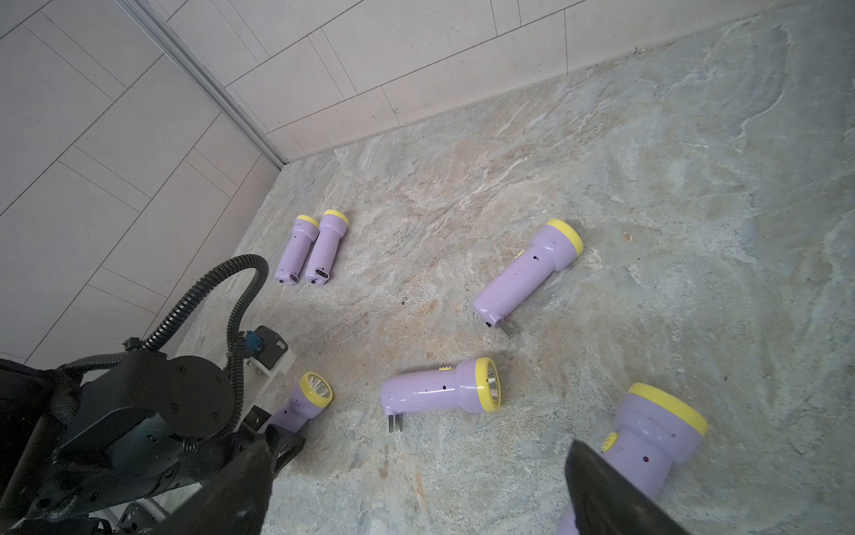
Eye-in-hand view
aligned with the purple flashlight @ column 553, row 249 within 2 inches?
No.
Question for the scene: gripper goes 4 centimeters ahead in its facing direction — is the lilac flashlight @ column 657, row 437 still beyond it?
Yes.
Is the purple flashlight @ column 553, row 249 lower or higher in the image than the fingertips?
Higher.
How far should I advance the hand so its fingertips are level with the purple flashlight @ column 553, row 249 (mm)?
About 225 millimeters.
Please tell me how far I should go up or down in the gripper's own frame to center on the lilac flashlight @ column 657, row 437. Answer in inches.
Down by 3.4 inches.
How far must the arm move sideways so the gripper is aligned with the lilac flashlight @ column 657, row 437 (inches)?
Right by 6.4 inches.
